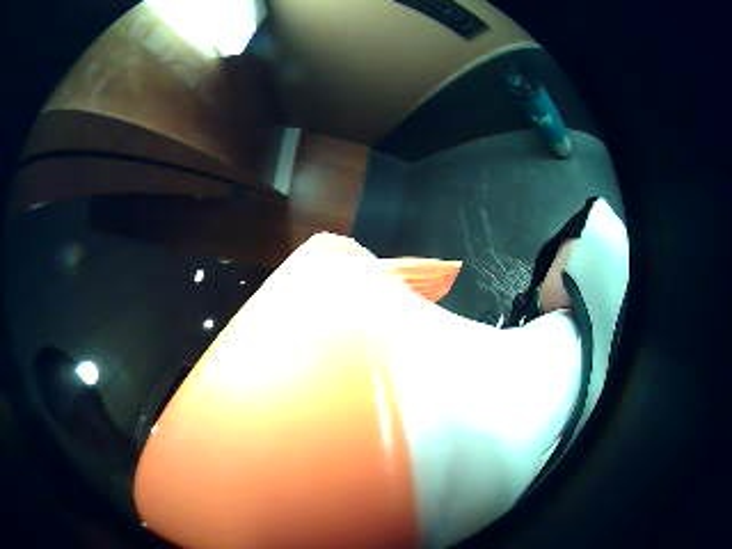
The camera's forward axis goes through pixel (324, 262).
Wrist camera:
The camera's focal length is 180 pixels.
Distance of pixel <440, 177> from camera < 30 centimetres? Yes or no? no
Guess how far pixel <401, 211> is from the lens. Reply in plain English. Looks like 79.0 centimetres.
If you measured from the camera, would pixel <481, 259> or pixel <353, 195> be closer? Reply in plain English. That would be pixel <481, 259>.
